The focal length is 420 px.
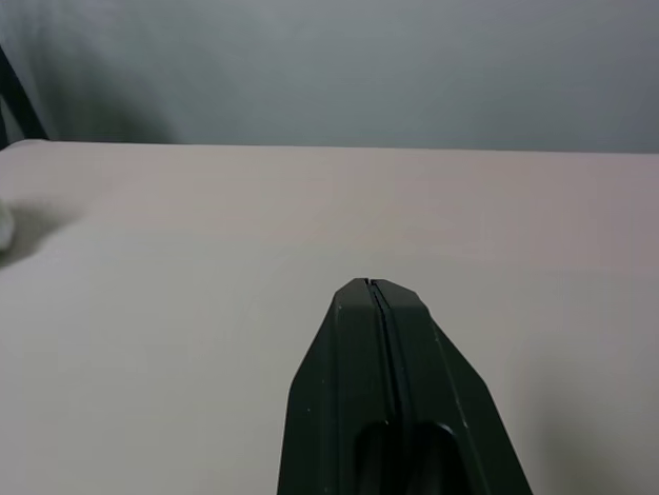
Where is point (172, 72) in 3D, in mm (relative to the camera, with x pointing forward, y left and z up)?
(829, 317, 354)

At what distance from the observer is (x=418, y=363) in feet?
0.214

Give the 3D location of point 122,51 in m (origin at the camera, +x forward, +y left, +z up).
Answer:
(0.828, 0.418, 0.398)

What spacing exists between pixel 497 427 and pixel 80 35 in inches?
41.09

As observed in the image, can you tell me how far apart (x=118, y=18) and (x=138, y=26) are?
0.141ft

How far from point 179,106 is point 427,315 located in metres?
0.910

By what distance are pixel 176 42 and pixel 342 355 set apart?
2.932 ft

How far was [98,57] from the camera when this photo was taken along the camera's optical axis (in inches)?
33.37

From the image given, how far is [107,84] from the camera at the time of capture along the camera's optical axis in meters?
0.876

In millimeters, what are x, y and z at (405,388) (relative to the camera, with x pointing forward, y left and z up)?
(62, -11, -21)

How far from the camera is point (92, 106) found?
91.8 centimetres

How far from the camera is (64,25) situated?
2.720ft

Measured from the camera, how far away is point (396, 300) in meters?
0.079

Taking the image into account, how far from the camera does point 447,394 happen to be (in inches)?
2.43

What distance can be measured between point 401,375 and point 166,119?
946 millimetres

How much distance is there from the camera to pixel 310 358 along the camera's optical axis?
0.228 feet

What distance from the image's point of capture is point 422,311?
76 mm
